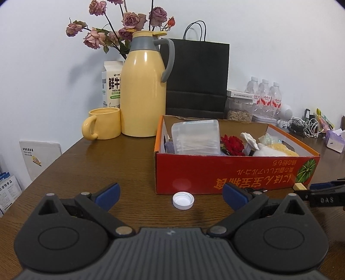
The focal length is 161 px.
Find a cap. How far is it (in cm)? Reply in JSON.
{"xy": [183, 200], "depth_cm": 21.5}
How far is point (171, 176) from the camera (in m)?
0.221
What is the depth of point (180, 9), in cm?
52.2
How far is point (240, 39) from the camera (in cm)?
56.8
